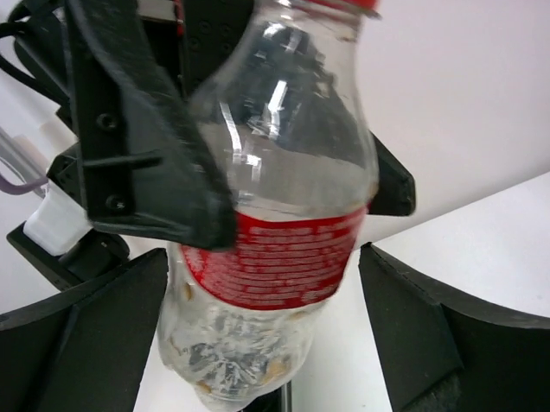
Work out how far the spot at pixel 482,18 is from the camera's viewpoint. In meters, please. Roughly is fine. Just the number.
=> 0.55
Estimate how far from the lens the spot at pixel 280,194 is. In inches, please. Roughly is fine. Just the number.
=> 3
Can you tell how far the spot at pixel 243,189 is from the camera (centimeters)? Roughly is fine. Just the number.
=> 8
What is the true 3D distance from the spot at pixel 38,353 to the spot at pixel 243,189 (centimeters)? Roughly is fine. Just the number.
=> 5
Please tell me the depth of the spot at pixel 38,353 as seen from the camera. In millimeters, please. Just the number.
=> 68
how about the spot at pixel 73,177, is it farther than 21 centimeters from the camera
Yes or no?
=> Yes
